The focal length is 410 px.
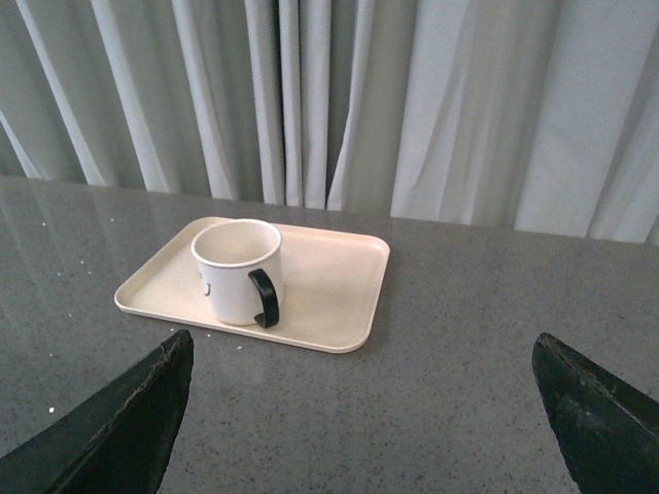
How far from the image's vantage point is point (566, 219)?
590 millimetres

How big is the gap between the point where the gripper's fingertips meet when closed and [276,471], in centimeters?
26.4

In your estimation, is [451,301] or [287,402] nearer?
[287,402]

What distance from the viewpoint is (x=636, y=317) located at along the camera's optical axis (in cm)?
46.0

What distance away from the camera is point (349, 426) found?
0.35 m

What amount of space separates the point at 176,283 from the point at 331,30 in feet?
1.28

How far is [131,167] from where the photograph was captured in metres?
0.79

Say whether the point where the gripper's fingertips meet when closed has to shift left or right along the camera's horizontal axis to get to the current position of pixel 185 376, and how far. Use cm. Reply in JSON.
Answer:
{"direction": "left", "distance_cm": 4.1}

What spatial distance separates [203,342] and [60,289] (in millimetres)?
228

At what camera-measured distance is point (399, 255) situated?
57.6 cm

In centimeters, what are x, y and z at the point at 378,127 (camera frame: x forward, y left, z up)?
(60.3, -7.1, 18.4)

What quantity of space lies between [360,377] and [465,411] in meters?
0.10

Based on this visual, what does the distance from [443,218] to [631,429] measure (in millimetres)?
592

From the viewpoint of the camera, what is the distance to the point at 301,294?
49.9cm

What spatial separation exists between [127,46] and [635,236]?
79.5 centimetres

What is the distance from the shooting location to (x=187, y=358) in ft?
0.31

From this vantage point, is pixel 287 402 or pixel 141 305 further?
pixel 141 305

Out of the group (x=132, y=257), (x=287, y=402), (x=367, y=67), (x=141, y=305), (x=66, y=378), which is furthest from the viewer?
(x=132, y=257)

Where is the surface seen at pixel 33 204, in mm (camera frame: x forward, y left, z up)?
(735, 537, 86)

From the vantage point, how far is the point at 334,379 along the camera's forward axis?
1.279ft

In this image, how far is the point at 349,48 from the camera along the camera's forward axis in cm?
54.6

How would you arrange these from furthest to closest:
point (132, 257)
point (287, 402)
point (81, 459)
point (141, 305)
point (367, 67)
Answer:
1. point (132, 257)
2. point (367, 67)
3. point (141, 305)
4. point (287, 402)
5. point (81, 459)

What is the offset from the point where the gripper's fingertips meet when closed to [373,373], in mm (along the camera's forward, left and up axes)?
(295, -34, -94)

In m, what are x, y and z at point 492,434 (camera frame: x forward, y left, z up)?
(0.338, -0.135, -0.152)

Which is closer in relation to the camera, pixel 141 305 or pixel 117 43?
pixel 141 305

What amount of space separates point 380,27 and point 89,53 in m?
0.50

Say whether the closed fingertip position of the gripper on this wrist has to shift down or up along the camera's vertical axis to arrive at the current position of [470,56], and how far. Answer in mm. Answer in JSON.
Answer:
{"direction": "up", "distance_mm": 257}
